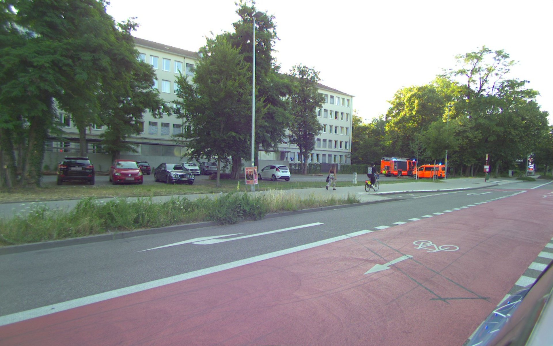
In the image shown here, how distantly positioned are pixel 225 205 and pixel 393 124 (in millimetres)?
61803

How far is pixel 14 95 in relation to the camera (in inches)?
401

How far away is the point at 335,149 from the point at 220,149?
170ft

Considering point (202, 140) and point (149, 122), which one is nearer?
point (202, 140)

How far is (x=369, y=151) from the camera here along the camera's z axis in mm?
63527

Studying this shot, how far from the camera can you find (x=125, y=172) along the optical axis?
59.1 ft

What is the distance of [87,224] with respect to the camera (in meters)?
6.33

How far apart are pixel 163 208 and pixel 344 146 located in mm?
62848

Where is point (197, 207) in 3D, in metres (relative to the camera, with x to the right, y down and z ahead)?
(-2.06, 1.00, 7.86)

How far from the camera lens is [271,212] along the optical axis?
9193 mm

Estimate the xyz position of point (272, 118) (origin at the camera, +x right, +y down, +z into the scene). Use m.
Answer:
(-0.03, -4.18, 24.07)

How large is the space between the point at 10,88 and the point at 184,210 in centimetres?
836

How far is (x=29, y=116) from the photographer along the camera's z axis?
44.7ft

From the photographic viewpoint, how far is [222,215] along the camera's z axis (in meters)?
7.77

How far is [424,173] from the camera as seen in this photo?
142 ft

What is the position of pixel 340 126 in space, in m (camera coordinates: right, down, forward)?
(15.72, -9.55, 66.11)

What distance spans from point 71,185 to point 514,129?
189 ft

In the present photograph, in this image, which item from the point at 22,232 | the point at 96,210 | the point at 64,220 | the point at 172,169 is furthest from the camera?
the point at 172,169

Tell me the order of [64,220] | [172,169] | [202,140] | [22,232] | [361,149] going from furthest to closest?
[361,149], [172,169], [202,140], [64,220], [22,232]

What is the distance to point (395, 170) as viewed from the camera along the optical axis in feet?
153

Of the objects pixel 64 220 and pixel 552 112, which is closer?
pixel 64 220

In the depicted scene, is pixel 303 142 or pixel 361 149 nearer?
pixel 303 142

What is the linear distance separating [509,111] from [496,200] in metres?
40.4
